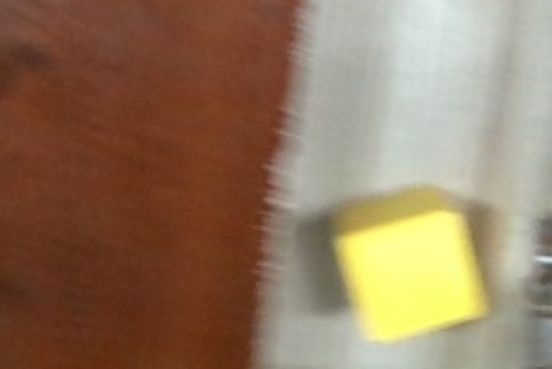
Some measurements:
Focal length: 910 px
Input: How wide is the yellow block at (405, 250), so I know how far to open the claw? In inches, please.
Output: 2.2
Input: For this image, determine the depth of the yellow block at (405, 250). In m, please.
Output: 0.386
